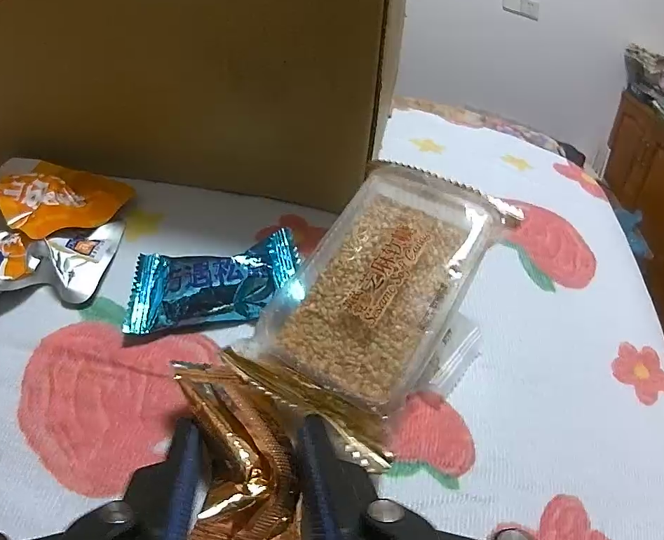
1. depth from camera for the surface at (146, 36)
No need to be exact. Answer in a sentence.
The range from the camera to the surface at (146, 36) is 0.16 m.
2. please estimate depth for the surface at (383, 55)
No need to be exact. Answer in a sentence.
The estimated depth of the surface at (383, 55) from the camera is 0.16 m.
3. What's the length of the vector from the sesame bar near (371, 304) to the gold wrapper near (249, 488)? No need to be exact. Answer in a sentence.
Taking depth into account, the sesame bar near (371, 304) and the gold wrapper near (249, 488) are 0.06 m apart.
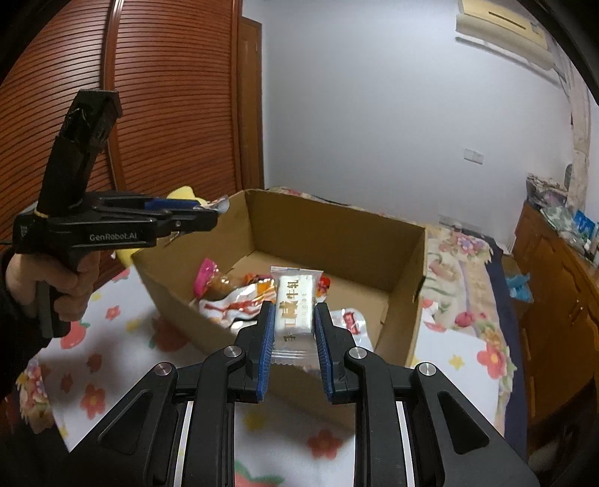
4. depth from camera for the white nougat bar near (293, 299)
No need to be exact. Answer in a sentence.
The range from the camera to the white nougat bar near (293, 299) is 0.12 m.
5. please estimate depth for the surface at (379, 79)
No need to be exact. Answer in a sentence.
The estimated depth of the surface at (379, 79) from the camera is 1.38 m.
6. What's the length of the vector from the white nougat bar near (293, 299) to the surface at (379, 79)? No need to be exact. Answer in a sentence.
Taking depth into account, the white nougat bar near (293, 299) and the surface at (379, 79) are 1.98 m apart.
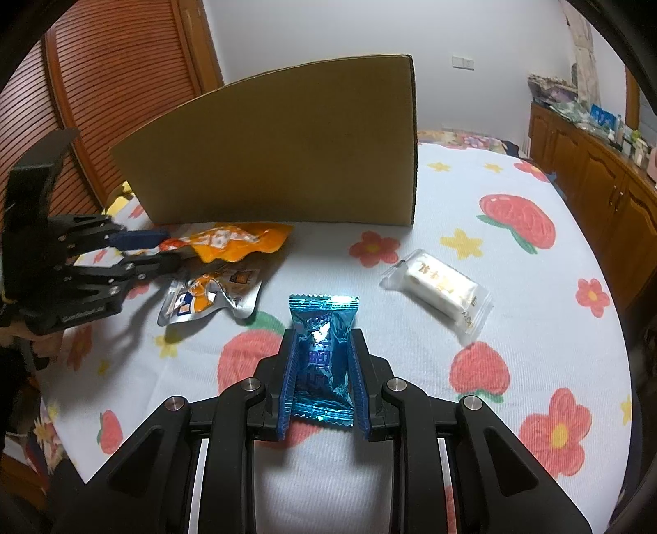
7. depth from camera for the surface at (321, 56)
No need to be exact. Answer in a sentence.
The range from the camera to the surface at (321, 56) is 1.39 m.
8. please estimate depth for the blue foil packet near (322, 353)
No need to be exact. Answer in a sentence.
The estimated depth of the blue foil packet near (322, 353) from the camera is 0.11 m.
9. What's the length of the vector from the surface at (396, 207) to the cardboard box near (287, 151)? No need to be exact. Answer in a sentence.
Taking depth into account, the surface at (396, 207) and the cardboard box near (287, 151) are 0.09 m apart.
